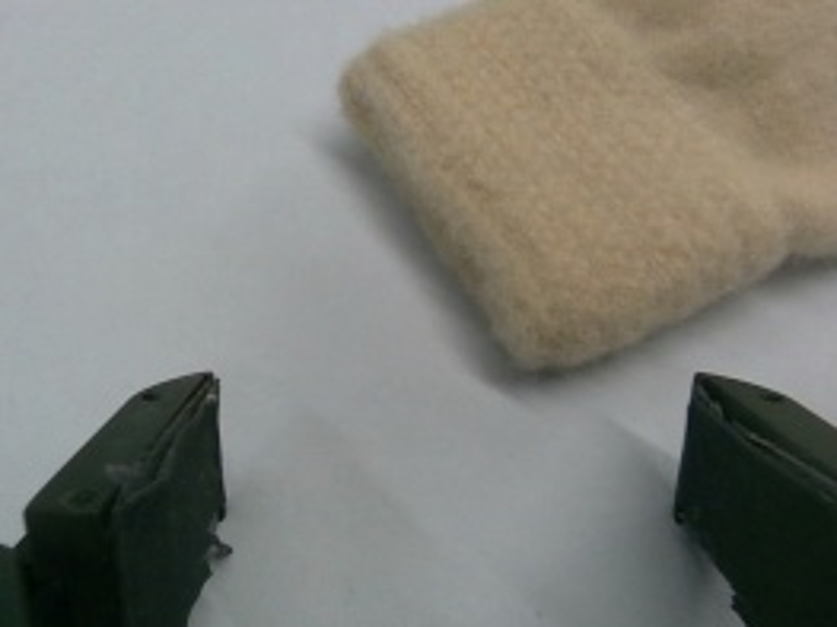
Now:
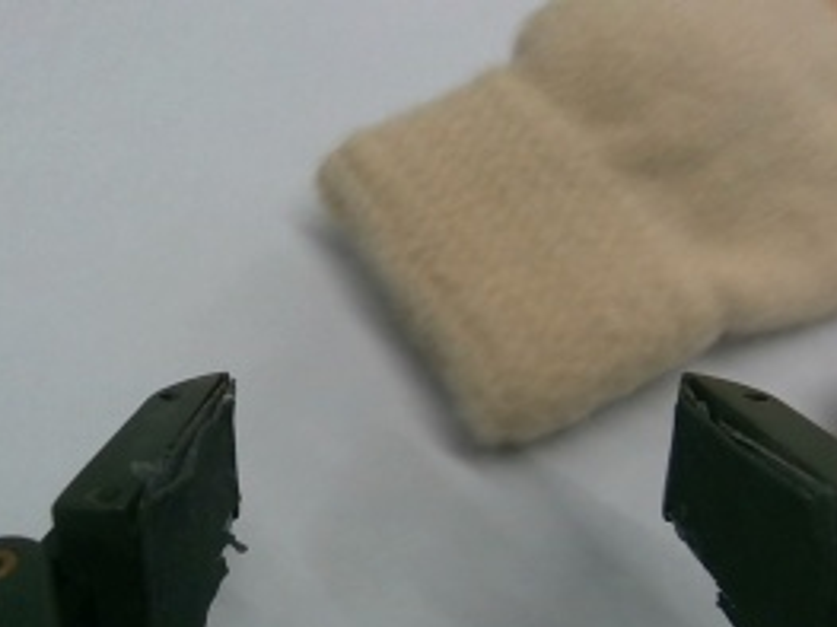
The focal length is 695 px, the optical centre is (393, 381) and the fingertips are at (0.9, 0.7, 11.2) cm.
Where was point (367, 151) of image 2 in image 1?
[397, 53]
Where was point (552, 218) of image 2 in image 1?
[601, 124]
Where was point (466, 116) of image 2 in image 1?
[506, 18]
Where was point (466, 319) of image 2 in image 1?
[507, 228]
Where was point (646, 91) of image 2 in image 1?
out of view
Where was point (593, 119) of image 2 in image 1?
[646, 23]
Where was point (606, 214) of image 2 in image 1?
[660, 123]
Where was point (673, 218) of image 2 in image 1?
[734, 130]
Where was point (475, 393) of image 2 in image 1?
[517, 305]
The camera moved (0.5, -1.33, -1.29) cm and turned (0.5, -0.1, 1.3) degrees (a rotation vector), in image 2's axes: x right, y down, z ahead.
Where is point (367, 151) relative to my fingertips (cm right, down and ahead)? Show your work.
Match in image 1: (397, 53)
Lens distortion: small
Without the rotation = (397, 53) rotated by (-0.5, 0.1, -1.3) degrees = (391, 60)
Disparity in y = 60 − 151 = -91 px
Pixels from centre = 60 − 381 = -321 px
Depth = (focal length × move down − pixels from centre × move ahead) ÷ disparity = (695 × (-1.33) − (-321) × (-1.29)) ÷ (-91) = (-924.35 − 414.09) ÷ (-91) = -1338.44 ÷ (-91) = 14.7 cm
Right of the camera = (x − centre x) × depth ÷ focal length = (367 − 393) × 14.7 ÷ 695 = -0.5 cm
Down from the camera = (y − centre y) × depth ÷ focal length = (151 − 381) × 14.7 ÷ 695 = -4.9 cm
Offset = (right, down, depth) − fingertips = (-0.5, -4.9, 14.7) − (0.9, 0.7, 11.2) = (-1.4, -5.6, 3.5) cm
Between the fingers? no
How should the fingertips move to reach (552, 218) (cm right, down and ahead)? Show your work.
Match in image 1: (601, 124)
Lens distortion: small
Without the rotation = (601, 124) rotated by (-0.5, 0.1, -1.3) degrees = (596, 126)
Disparity in y = 126 − 218 = -92 px
Pixels from centre = 126 − 381 = -255 px
Depth = (focal length × move down − pixels from centre × move ahead) ÷ disparity = (695 × (-1.33) − (-255) × (-1.29)) ÷ (-92) = (-924.35 − 328.95) ÷ (-92) = -1253.3 ÷ (-92) = 13.6 cm
Right of the camera = (x − centre x) × depth ÷ focal length = (552 − 393) × 13.6 ÷ 695 = 3.1 cm
Down from the camera = (y − centre y) × depth ÷ focal length = (218 − 381) × 13.6 ÷ 695 = -3.2 cm
Offset = (right, down, depth) − fingertips = (3.1, -3.2, 13.6) − (0.9, 0.7, 11.2) = (2.2, -3.9, 2.4) cm
Between the fingers? no
